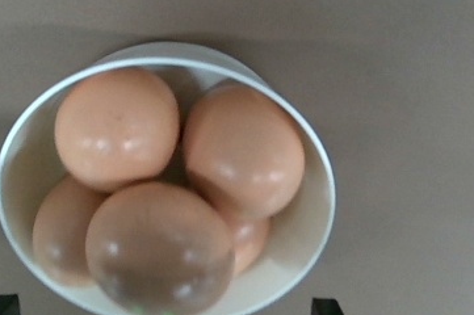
Q: Would a gripper entering from the right border of the photo reach the bowl at (30, 168) sooner than one entering from the left border?
A: No
Q: After mirroring the image top-to-bottom, is the bowl at (30, 168) on the right or left side?
A: Left
Q: A person stands in front of the camera, facing it. Which of their hands, left or right, is farther from the egg at (117, 120)?
A: Left
